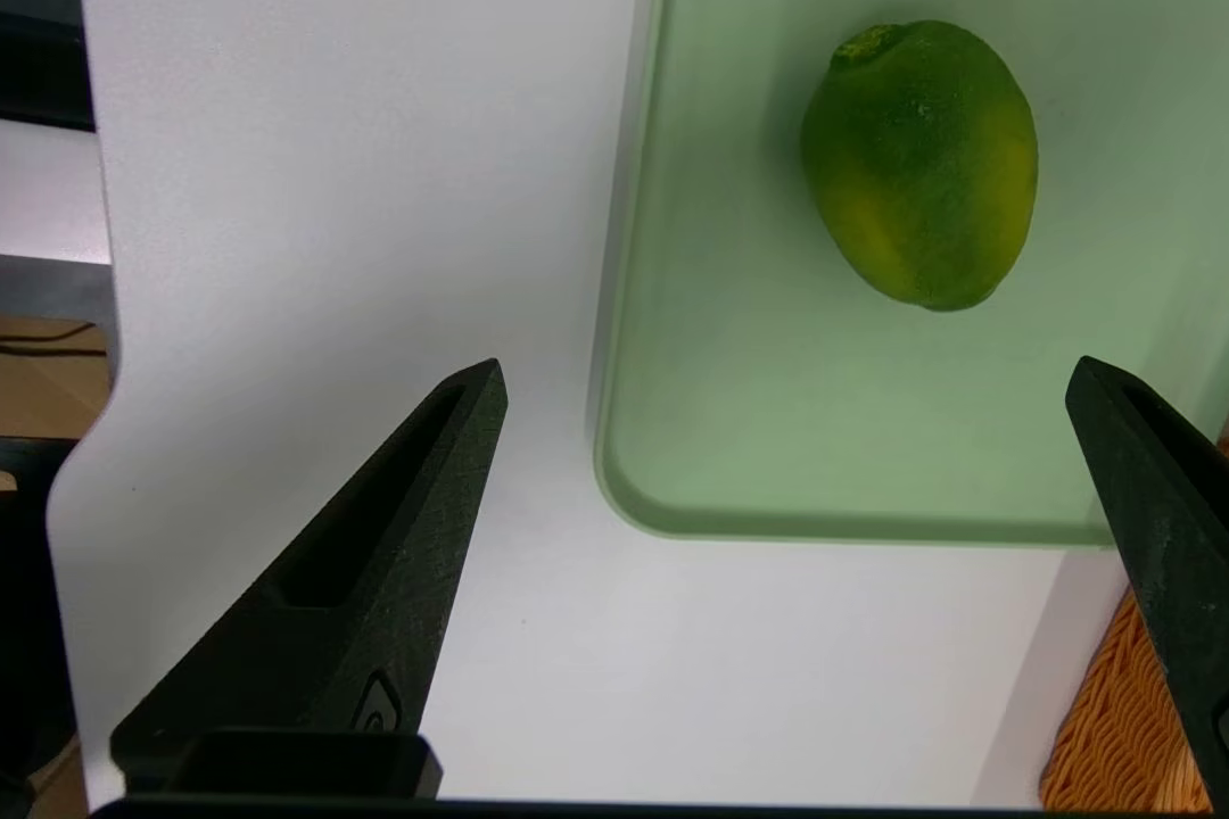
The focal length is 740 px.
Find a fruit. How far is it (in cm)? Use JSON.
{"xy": [920, 140], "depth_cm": 19.2}
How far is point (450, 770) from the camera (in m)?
0.298
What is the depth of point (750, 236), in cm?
24.8
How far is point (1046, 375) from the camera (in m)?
0.299
